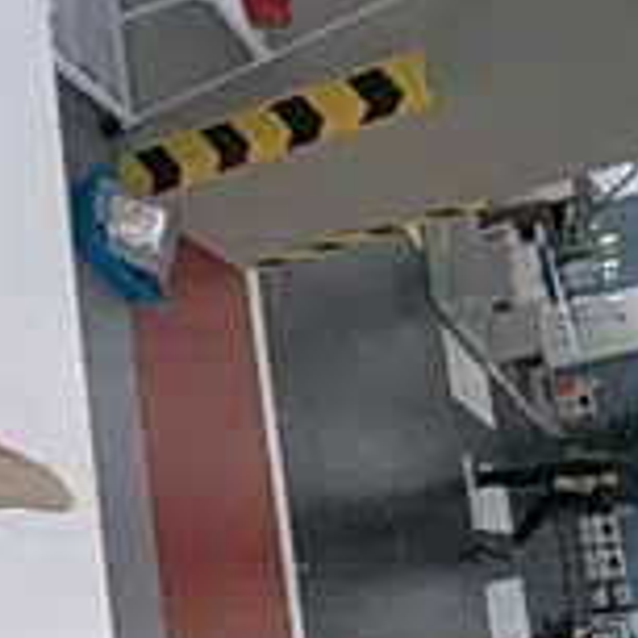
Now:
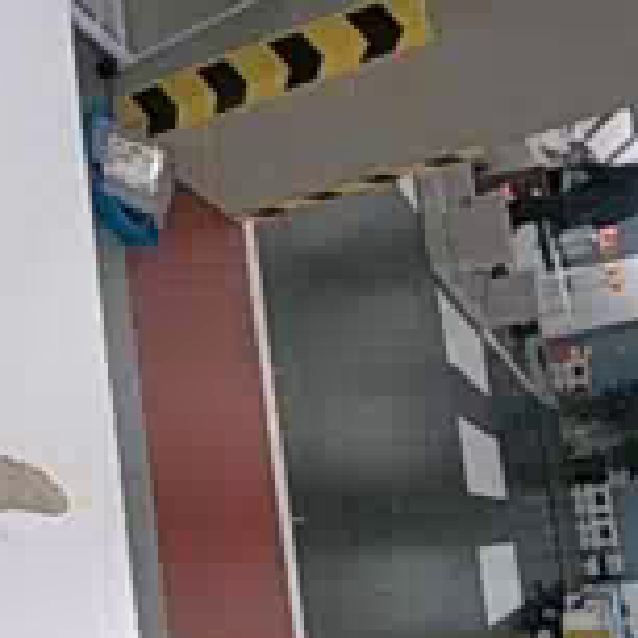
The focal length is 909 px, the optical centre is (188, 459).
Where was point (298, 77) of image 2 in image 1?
[299, 138]
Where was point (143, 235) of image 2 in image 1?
[147, 292]
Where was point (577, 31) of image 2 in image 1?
[575, 92]
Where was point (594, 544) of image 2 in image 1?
[602, 574]
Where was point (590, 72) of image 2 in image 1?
[590, 130]
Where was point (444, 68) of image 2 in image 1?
[444, 128]
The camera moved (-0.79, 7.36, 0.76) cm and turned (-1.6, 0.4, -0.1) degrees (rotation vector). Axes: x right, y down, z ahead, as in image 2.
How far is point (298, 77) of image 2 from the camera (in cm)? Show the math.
Same point in image 1: (299, 138)
Lens distortion: small
Without the rotation = (299, 138) rotated by (1.6, -0.4, 0.1) degrees = (294, 110)
Shift in y = 110 - 77 = 33 px
Pixels from centre = 110 - 459 = -349 px
Depth = (focal length · move down - pixels from centre · move ahead) / shift = (909 · 7.36 - (-349) · 0.76) / 33 = (6690.24 - (-265.24)) / 33 = 6955.48 / 33 = 210.8 cm
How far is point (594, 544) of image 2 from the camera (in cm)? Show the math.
Same point in image 1: (602, 574)
Lens distortion: small
Without the rotation = (602, 574) rotated by (1.6, -0.4, 0.1) degrees = (593, 549)
Shift in y = 549 - 544 = 5 px, too small to triangulate
Estimated depth ≈ 1376.3 cm
